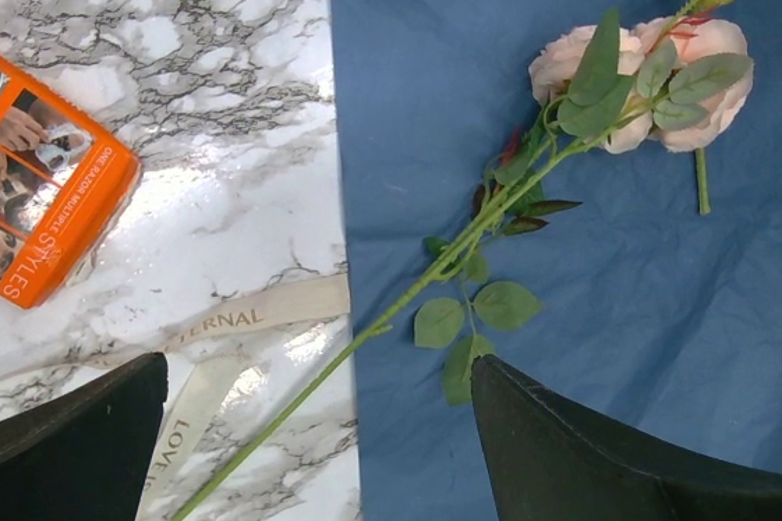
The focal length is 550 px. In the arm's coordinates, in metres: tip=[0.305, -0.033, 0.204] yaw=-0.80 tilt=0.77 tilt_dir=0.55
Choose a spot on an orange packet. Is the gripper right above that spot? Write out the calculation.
Orange packet: at (9, 180)
Where the gripper would land: (265, 292)
Offset right in the image: about -0.129 m
Offset up in the image: about 0.062 m
Image right, in the arm's axes = (cos(yaw), sin(yaw)) = (cos(-0.80), sin(-0.80)) = (0.697, -0.717)
Image up, in the arm's axes = (-sin(yaw), cos(yaw)) = (0.717, 0.697)
Move = offset right * image right + offset up * image up = -0.129 * (0.697, -0.717) + 0.062 * (0.717, 0.697) = (-0.045, 0.136) m
Goal = tip + move = (0.305, -0.033) + (-0.045, 0.136) = (0.260, 0.103) m
Distance to move = sqrt((-0.045)^2 + 0.136^2) = 0.143 m
Lined up (within 0.02 m)? 0.143 >= 0.02, so no
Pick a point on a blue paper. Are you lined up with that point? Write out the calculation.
Blue paper: at (657, 332)
Where the gripper would land: (265, 292)
Offset right in the image: about 0.285 m
Offset up in the image: about -0.038 m
Image right, in the arm's axes = (cos(yaw), sin(yaw)) = (cos(-0.80), sin(-0.80)) = (0.697, -0.717)
Image up, in the arm's axes = (-sin(yaw), cos(yaw)) = (0.717, 0.697)
Move = offset right * image right + offset up * image up = 0.285 * (0.697, -0.717) + (-0.038) * (0.717, 0.697) = (0.171, -0.231) m
Goal = tip + move = (0.305, -0.033) + (0.171, -0.231) = (0.476, -0.264) m
Distance to move = sqrt(0.171^2 + (-0.231)^2) = 0.287 m
Lined up (within 0.02 m)? 0.287 >= 0.02, so no
